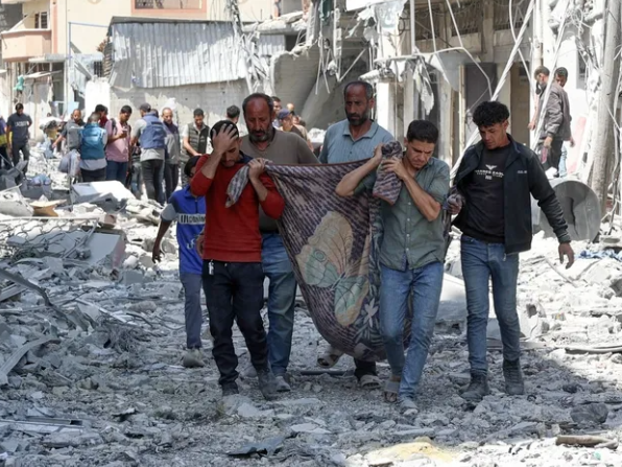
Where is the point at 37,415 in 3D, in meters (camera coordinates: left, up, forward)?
(1.49, -0.99, 6.72)

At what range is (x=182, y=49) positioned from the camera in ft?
132

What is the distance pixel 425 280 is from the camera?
6.96 metres

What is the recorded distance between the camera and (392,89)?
101 ft

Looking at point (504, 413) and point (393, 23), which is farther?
point (393, 23)

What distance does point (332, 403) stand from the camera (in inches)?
283

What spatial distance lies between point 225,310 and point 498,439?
184 centimetres

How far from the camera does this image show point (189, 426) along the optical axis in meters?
6.66

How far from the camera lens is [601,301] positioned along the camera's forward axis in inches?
417

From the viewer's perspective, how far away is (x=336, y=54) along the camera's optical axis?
1363 inches

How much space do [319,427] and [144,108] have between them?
42.9 ft

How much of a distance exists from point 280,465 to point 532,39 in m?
14.2

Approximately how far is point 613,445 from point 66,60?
5012cm

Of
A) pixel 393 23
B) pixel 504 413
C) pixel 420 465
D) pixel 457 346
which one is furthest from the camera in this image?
pixel 393 23

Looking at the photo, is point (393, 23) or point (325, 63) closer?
point (393, 23)

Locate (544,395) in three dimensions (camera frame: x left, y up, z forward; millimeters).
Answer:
(-1379, -957, 7366)

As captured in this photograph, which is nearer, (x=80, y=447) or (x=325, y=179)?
(x=80, y=447)

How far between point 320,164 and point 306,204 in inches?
9.9

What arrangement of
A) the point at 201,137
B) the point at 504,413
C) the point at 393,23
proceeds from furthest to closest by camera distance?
the point at 393,23
the point at 201,137
the point at 504,413

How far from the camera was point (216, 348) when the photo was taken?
7261 millimetres

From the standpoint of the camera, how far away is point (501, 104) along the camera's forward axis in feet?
23.4

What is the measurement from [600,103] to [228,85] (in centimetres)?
2826

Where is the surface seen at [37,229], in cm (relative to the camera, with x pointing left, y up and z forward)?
(333, 5, 1507)
